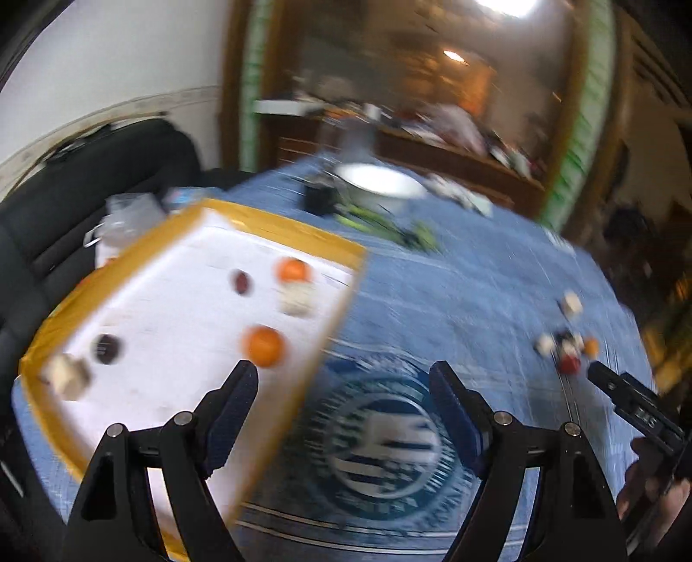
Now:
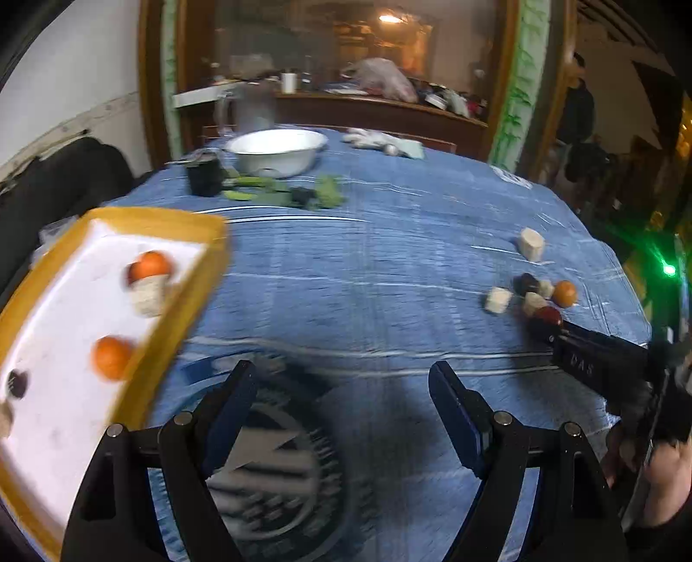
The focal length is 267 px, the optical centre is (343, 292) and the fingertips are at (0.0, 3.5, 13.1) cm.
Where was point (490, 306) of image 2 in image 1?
[539, 350]
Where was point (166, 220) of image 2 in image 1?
[300, 233]
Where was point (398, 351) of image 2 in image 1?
[483, 372]
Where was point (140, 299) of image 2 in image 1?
[286, 299]
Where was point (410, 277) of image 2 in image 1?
[488, 319]
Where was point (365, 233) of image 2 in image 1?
[457, 280]
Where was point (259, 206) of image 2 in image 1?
[374, 238]
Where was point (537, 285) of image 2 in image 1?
[572, 339]
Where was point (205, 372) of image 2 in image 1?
[351, 367]
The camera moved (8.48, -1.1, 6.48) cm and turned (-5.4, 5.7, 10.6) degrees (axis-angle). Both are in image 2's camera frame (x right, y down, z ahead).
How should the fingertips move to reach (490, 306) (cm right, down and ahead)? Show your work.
Match in image 1: (539, 350)
Lens distortion: too large to triangulate
Depth ≈ 20.8 cm
Right of the camera ≈ 12.8 cm
Down from the camera ≈ 1.3 cm
From the fingertips = (right, down, depth) − fingertips = (12.8, 1.3, 20.8) − (0.0, 3.5, 13.1) = (12.8, -2.2, 7.7) cm
Between the fingers? no
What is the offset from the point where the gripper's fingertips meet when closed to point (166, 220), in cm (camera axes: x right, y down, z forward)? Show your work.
Match in image 1: (300, 233)
Lens distortion: too large to triangulate
Depth ≈ 22.0 cm
Right of the camera ≈ -17.9 cm
Down from the camera ≈ -7.2 cm
From the fingertips = (right, down, depth) − fingertips = (-17.9, -7.2, 22.0) − (0.0, 3.5, 13.1) = (-17.9, -10.7, 8.9) cm
Between the fingers? no
